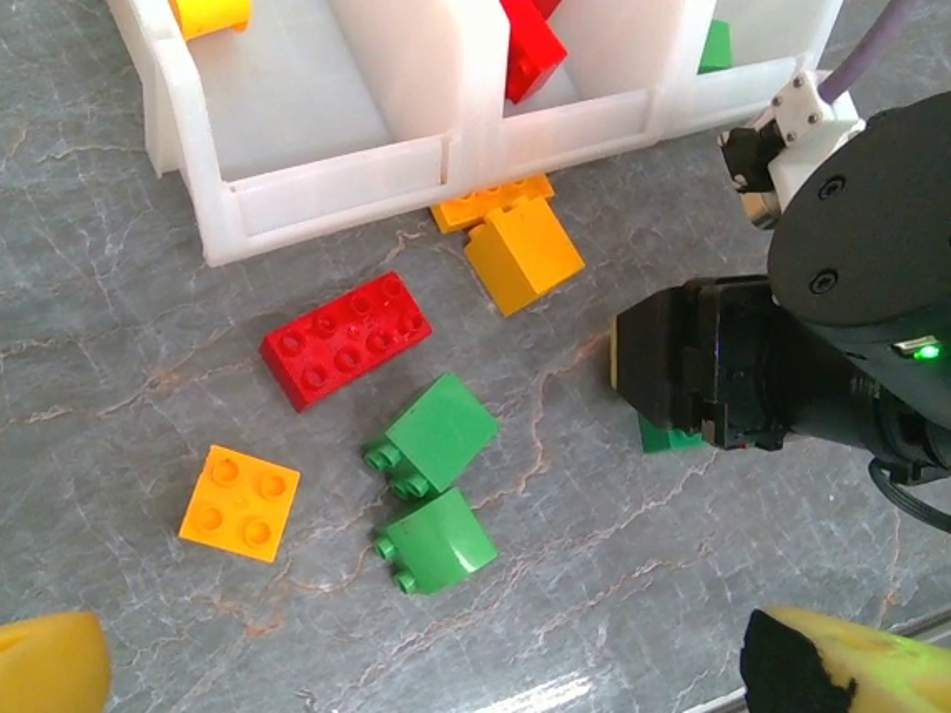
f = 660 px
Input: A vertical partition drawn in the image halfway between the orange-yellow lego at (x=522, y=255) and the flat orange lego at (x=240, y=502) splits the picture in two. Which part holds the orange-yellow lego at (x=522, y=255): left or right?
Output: Right
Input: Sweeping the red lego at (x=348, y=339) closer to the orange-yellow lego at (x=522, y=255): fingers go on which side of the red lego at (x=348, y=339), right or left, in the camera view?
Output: Left
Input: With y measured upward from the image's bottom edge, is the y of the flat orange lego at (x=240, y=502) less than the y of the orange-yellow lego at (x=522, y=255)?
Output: Yes
